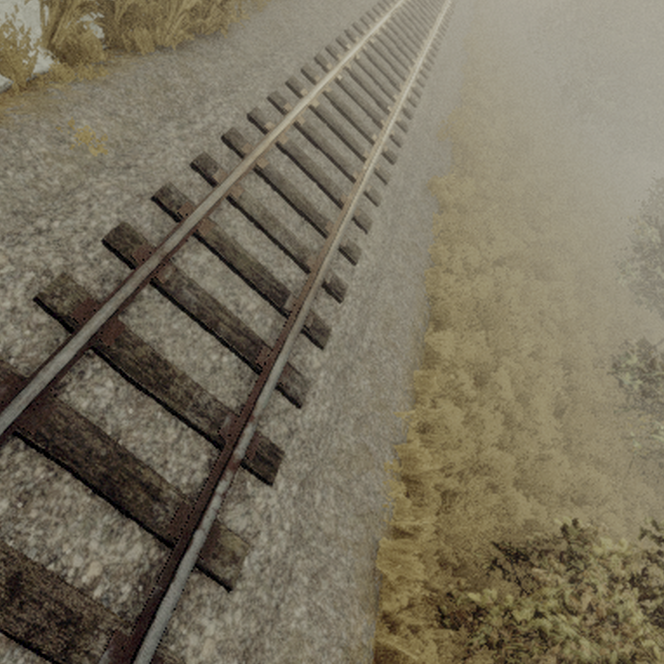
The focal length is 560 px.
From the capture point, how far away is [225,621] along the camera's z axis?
12.8 ft

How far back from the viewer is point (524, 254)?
14682mm

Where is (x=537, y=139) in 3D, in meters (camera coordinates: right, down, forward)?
(8.73, -8.26, 25.37)

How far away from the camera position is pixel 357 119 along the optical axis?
10910mm

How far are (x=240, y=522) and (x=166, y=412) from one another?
1.08 metres

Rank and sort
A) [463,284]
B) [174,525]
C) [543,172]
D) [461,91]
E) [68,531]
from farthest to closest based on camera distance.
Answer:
1. [543,172]
2. [461,91]
3. [463,284]
4. [174,525]
5. [68,531]

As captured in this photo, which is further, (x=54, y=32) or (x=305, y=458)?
(x=54, y=32)

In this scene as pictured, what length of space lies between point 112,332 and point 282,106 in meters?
5.84

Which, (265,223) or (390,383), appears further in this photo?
(390,383)

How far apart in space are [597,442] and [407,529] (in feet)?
25.2

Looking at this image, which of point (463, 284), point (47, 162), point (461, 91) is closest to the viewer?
point (47, 162)

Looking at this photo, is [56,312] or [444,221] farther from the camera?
[444,221]

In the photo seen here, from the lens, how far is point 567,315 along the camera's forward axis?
48.6ft

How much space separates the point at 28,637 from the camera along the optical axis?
9.69 feet

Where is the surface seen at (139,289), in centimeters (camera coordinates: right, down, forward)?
(-174, -38, 485)

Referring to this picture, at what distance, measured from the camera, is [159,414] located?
4401 millimetres

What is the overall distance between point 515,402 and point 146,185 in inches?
285

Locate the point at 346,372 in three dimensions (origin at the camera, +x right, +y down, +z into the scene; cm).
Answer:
(15, 49, 666)

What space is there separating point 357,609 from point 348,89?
9793 millimetres

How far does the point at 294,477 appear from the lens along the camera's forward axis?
511cm

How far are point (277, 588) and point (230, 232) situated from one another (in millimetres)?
3827
